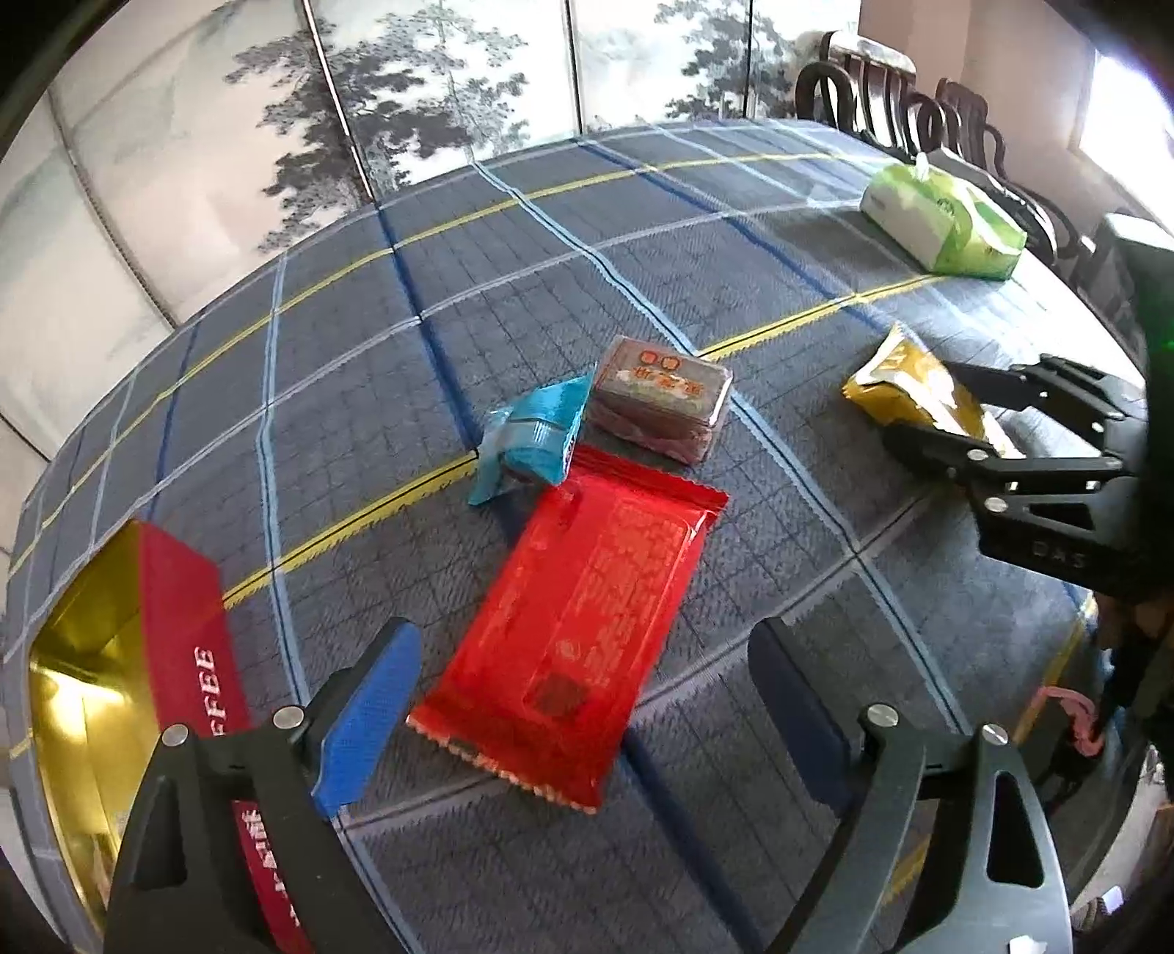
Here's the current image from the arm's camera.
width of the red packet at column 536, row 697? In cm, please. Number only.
5.4
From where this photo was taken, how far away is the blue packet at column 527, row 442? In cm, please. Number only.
13.2
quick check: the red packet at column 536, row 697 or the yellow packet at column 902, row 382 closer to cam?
red packet
